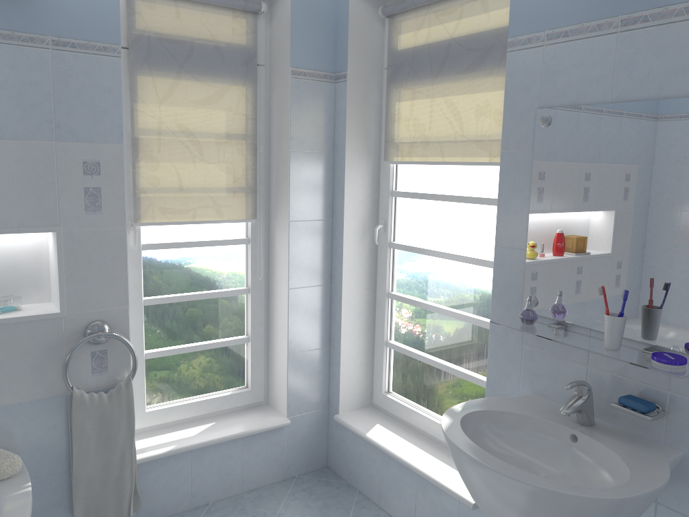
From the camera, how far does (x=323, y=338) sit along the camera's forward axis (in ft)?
10.1

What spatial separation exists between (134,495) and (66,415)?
1.57ft

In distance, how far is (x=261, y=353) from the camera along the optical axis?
311 centimetres

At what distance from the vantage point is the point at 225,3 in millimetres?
2683

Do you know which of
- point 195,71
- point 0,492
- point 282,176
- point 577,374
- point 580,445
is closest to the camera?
point 580,445

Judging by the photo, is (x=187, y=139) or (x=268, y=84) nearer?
(x=187, y=139)

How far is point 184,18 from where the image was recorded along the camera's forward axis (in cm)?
263

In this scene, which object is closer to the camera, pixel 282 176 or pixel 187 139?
pixel 187 139

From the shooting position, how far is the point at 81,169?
232 centimetres

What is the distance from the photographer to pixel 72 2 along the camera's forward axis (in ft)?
7.29

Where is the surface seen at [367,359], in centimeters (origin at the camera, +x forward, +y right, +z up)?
(314, 12, -53)

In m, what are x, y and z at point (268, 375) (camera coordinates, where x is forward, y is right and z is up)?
(3.17, -0.41, -0.62)

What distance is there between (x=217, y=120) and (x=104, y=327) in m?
1.06

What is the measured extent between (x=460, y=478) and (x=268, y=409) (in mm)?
1098

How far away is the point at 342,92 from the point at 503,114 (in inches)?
39.8

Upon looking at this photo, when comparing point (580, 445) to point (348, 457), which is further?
point (348, 457)

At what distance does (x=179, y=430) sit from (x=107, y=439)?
45 cm

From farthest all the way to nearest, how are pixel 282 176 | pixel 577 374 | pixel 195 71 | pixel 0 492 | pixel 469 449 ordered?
pixel 282 176 > pixel 195 71 > pixel 0 492 > pixel 577 374 > pixel 469 449

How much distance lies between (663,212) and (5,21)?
225 centimetres

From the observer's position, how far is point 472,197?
2503mm

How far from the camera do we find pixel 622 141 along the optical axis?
1727 mm

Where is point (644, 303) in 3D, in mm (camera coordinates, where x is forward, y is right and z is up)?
(1706, 857, -130)

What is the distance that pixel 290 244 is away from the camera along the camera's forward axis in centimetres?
290
